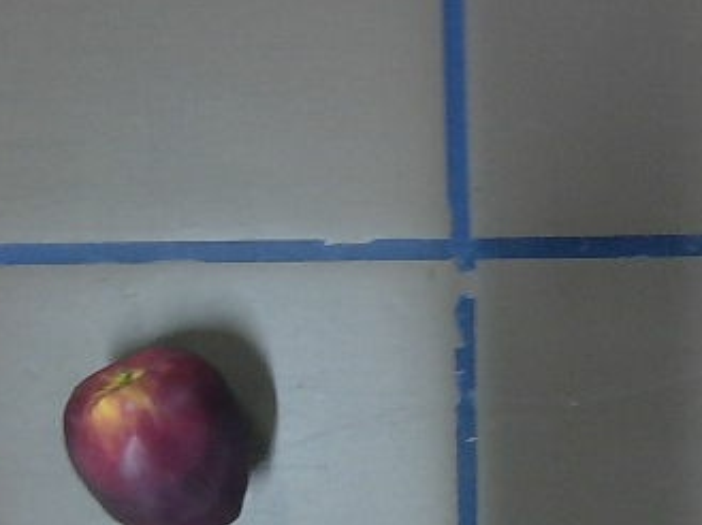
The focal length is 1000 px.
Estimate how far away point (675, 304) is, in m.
0.46
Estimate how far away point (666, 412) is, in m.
0.47
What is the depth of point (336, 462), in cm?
48.1
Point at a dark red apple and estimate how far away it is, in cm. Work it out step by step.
Location: (154, 427)
Opposite edges: (85, 485), (240, 408)
Span in pixels = sqrt((240 - 85)**2 + (485 - 408)**2) = 173 px
True span ~ 7.5 cm
Distance = focal length * true span / span in pixels = 1000 * 7.5 / 173 = 43.4 cm
